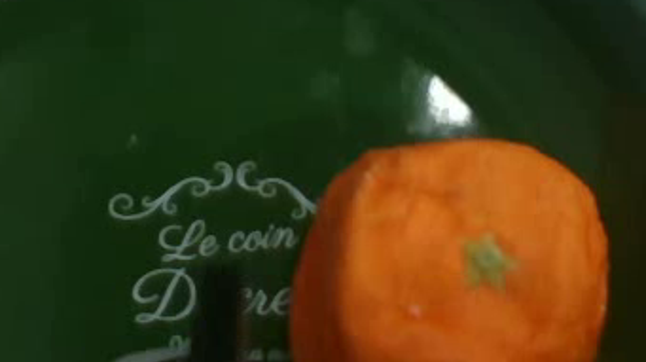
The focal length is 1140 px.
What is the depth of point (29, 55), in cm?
25.8
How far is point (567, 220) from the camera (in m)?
0.20
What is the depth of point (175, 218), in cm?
24.8
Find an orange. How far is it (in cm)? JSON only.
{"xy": [453, 292], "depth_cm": 19.4}
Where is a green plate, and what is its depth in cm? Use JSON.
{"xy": [72, 18], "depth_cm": 26.1}
